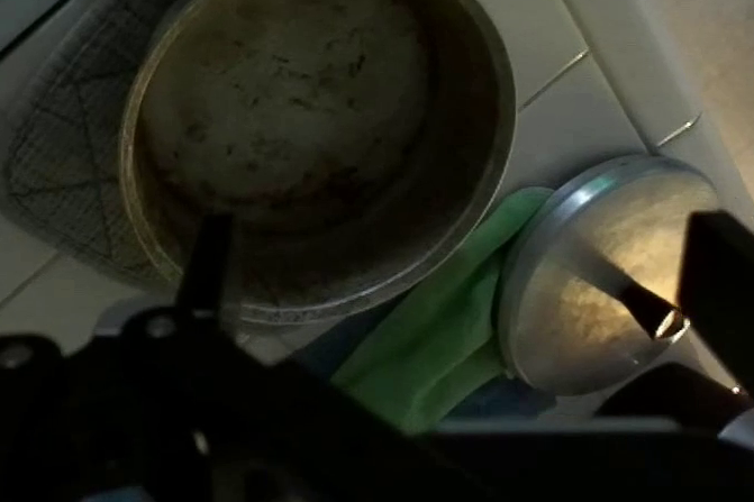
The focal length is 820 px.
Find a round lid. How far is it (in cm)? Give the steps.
Location: (568, 343)
Endpoints: (567, 396), (633, 155)
Apparent span = √((633 − 567)² + (396 − 155)²) = 250 px
Physical span ≈ 14.9 cm
Depth = focal length × physical span / apparent span = 820 × 14.9 / 250 = 48.9 cm
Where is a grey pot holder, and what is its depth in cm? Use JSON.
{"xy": [66, 164], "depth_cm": 36.2}
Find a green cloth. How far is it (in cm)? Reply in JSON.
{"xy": [427, 359], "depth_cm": 42.7}
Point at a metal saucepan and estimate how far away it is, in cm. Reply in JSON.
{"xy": [315, 90], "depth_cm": 37.7}
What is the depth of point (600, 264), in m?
0.44
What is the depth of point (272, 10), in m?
0.35
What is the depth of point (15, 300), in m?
0.38
